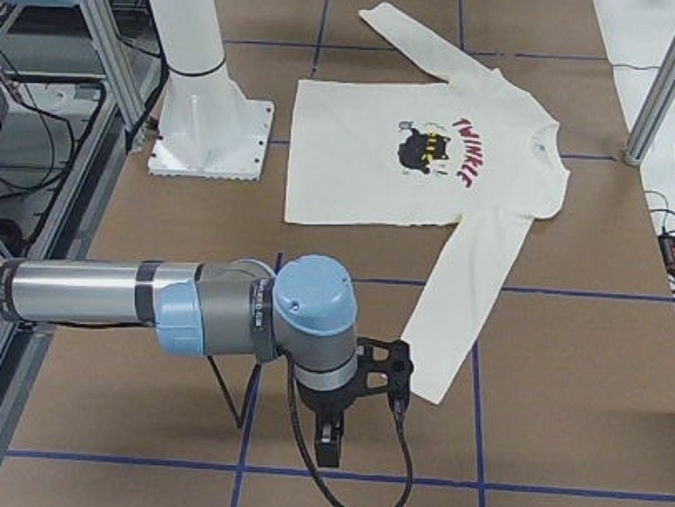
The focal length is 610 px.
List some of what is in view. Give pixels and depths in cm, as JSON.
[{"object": "small orange circuit board", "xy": [674, 246], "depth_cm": 138.6}]
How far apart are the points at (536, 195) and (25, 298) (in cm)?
105.9
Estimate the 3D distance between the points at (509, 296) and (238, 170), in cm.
66.8
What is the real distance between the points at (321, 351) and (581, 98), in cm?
128.5
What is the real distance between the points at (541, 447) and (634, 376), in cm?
23.7
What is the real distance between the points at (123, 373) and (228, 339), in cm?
61.8
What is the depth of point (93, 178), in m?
2.578
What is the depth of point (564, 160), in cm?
145.2
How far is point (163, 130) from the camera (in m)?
1.459
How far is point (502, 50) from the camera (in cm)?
171.2
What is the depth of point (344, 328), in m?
0.594
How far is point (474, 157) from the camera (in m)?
1.458
